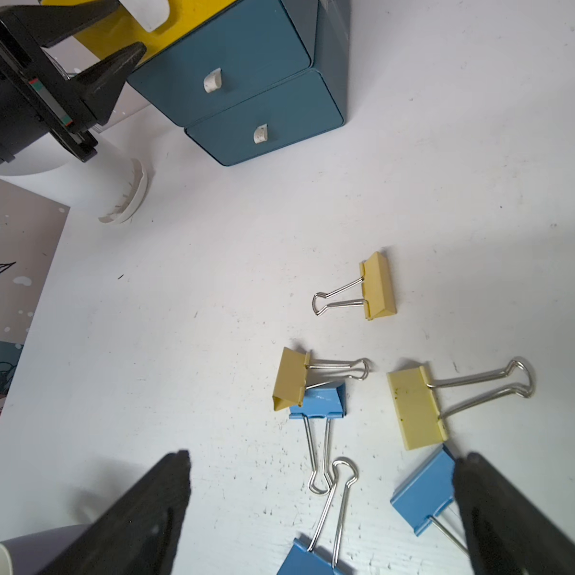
> Keeping the gripper fixed, which way in the image must the yellow clip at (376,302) be moved to line up with it: left or right?
left
> If the yellow clip stays put, which way does the yellow drawer at (118,30) go to reach it, right or left?
right
> in the picture, is the yellow drawer at (118,30) down or up relative to the yellow clip?
up
> moving the gripper 9.7 centimeters forward: do the fingertips end up past the yellow clip? Answer yes or no.
no
